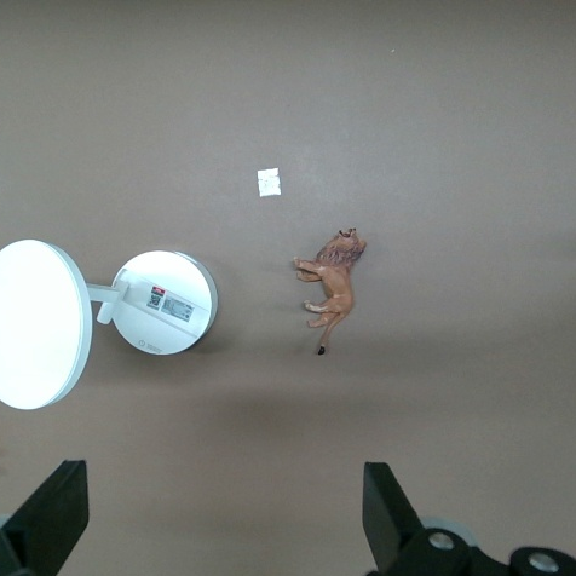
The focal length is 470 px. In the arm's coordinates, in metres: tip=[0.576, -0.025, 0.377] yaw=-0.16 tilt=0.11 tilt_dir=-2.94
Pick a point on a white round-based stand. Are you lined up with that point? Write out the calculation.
White round-based stand: pixel (30, 320)
Where the gripper would land: (283, 306)
Offset right in the image ~ -0.160 m
Offset up in the image ~ 0.028 m (measured in the arm's xy plane; from this camera angle, the point appears below the landing spot)
Image right, in the arm's axes = (cos(yaw), sin(yaw)) = (cos(-0.16), sin(-0.16)) = (0.987, -0.159)
Image up, in the arm's axes = (-sin(yaw), cos(yaw)) = (0.159, 0.987)
Move = offset right * image right + offset up * image up = -0.160 * (0.987, -0.159) + 0.028 * (0.159, 0.987) = (-0.153, 0.053) m
Goal = tip + move = (0.576, -0.025) + (-0.153, 0.053) = (0.423, 0.028) m
Length of the move = sqrt((-0.153)**2 + 0.053**2) = 0.162 m
Lined up (within 0.02 m)? 0.162 >= 0.02, so no
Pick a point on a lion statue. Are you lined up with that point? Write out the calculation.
Lion statue: pixel (334, 260)
Where the gripper would land: (283, 306)
Offset right in the image ~ 0.058 m
Offset up in the image ~ 0.054 m
Image right, in the arm's axes = (cos(yaw), sin(yaw)) = (cos(-0.16), sin(-0.16)) = (0.987, -0.159)
Image up, in the arm's axes = (-sin(yaw), cos(yaw)) = (0.159, 0.987)
Move = offset right * image right + offset up * image up = 0.058 * (0.987, -0.159) + 0.054 * (0.159, 0.987) = (0.066, 0.044) m
Goal = tip + move = (0.576, -0.025) + (0.066, 0.044) = (0.642, 0.019) m
Length of the move = sqrt(0.066**2 + 0.044**2) = 0.079 m
Lined up (within 0.02 m)? 0.079 >= 0.02, so no
